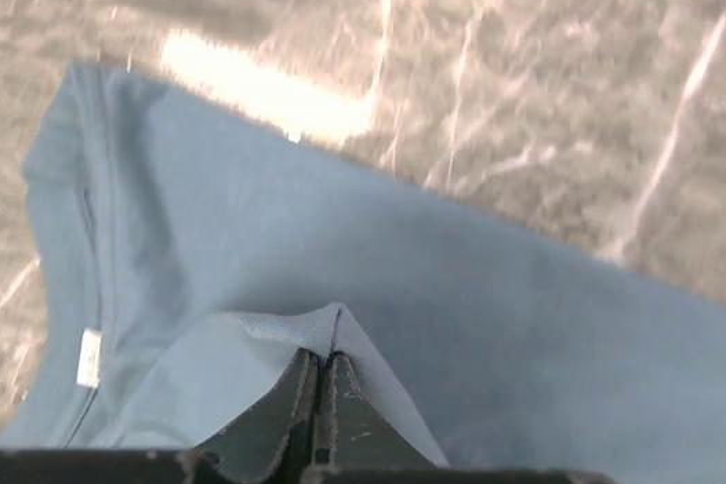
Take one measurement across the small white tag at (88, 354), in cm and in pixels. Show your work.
True span: about 2.7 cm
Opposite edges: (86, 387), (91, 330)
Span in pixels = sqrt((91 - 86)^2 + (387 - 330)^2) = 57 px
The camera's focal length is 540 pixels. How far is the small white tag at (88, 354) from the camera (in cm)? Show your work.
Depth = focal length * true span / span in pixels = 540 * 2.7 / 57 = 25.6 cm
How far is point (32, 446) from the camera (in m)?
0.260
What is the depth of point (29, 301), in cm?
24.6
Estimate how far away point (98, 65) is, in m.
0.219
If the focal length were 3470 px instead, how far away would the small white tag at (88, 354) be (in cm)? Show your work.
Depth = focal length * true span / span in pixels = 3470 * 2.7 / 57 = 164.4 cm
